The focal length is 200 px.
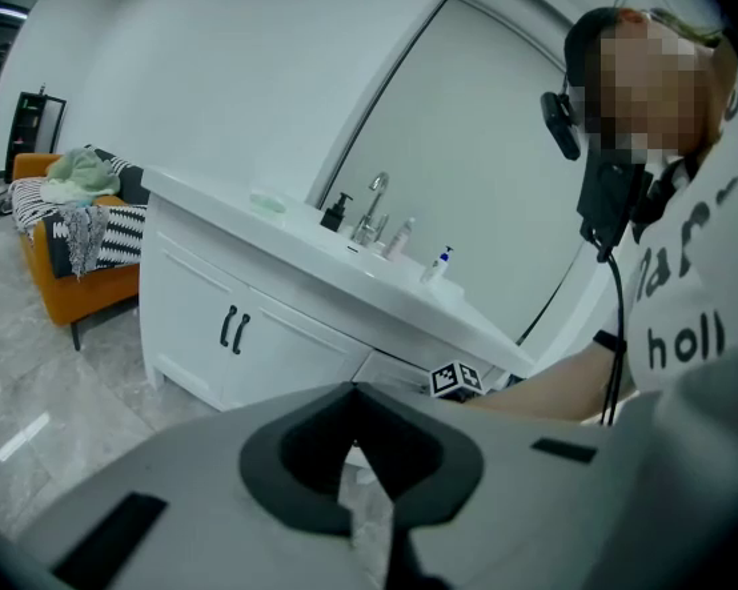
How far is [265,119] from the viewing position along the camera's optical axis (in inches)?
23.82

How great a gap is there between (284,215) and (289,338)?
17.69 inches

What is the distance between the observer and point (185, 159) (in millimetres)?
630

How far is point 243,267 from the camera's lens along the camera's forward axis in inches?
13.97

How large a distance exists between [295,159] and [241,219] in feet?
1.89

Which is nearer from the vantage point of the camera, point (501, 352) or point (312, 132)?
point (501, 352)

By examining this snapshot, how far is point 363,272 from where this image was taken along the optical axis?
0.33 m

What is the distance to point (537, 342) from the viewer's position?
3.664ft

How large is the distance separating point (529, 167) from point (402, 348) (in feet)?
4.01

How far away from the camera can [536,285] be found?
1089 mm

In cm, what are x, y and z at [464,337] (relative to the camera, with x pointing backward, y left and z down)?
(-37.3, -18.6, 8.4)

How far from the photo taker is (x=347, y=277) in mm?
327

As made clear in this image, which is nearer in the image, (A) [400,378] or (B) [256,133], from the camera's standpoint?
(A) [400,378]

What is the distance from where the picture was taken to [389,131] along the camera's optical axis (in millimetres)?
790

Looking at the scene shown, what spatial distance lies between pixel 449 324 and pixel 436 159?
87.8 centimetres

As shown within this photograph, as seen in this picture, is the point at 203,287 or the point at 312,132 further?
the point at 312,132

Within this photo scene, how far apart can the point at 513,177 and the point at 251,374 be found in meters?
1.43

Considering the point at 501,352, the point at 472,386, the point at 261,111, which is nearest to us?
the point at 472,386

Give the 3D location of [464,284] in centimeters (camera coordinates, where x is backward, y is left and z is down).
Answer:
(-108.3, -53.8, -5.7)

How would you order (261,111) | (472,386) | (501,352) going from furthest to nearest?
(261,111) > (501,352) > (472,386)

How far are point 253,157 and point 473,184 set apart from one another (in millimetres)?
1044

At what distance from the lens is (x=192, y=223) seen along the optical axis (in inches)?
12.48

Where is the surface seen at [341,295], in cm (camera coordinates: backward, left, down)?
(-37.4, 5.1, 0.0)
